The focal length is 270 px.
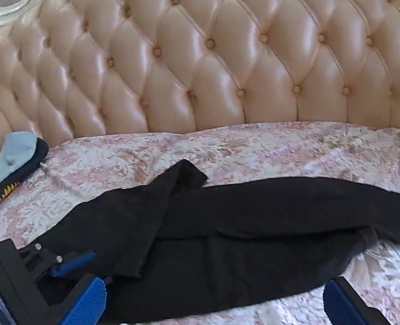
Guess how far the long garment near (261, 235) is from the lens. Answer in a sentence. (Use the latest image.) It's roughly 0.292 meters from the lens.
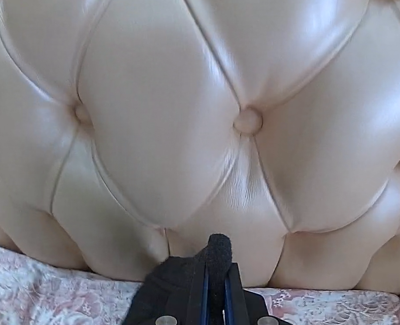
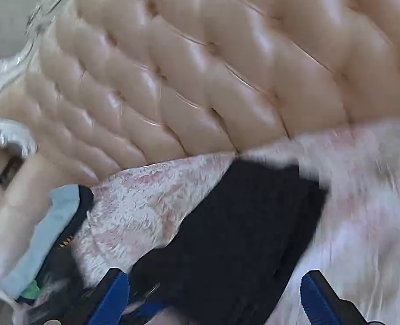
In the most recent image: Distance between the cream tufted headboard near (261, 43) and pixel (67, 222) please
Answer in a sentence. That's roughly 0.632 meters.
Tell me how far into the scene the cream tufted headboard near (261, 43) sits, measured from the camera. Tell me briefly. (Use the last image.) Roughly 0.425 meters from the viewpoint.
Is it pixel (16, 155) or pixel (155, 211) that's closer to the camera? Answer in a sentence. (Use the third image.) The closer one is pixel (155, 211).
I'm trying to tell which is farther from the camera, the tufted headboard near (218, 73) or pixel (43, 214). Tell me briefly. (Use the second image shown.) Looks like pixel (43, 214).
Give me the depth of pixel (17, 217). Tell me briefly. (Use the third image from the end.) Roughly 0.435 meters from the viewpoint.
